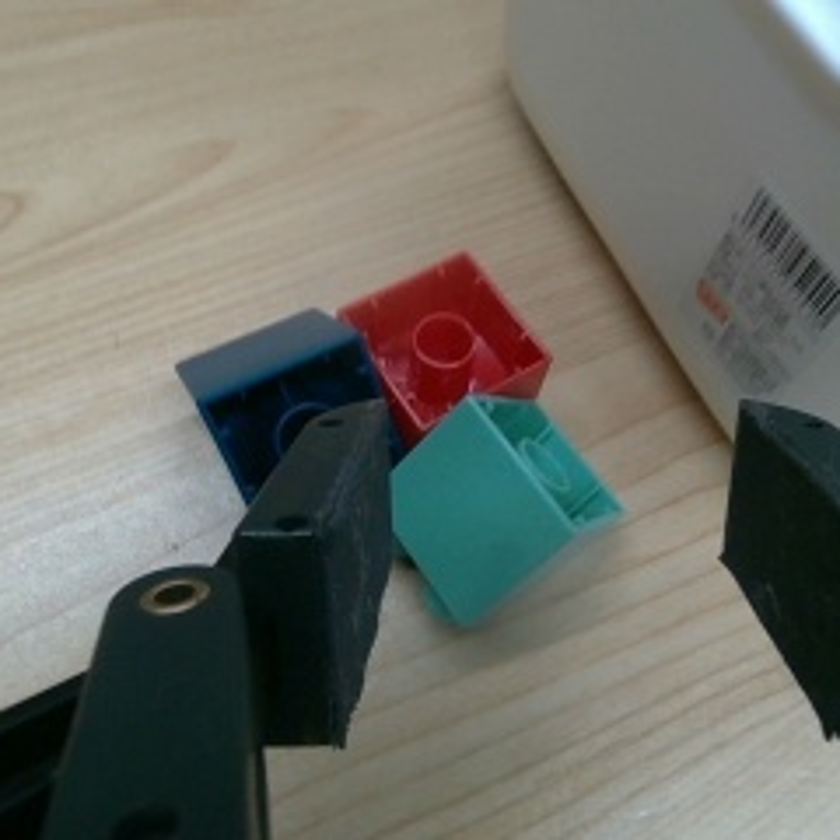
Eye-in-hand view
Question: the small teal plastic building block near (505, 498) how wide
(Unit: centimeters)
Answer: 3.8 centimetres

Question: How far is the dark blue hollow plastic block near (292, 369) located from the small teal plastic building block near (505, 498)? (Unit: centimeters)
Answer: 4.5 centimetres

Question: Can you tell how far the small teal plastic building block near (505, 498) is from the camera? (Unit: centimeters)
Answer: 13.1 centimetres

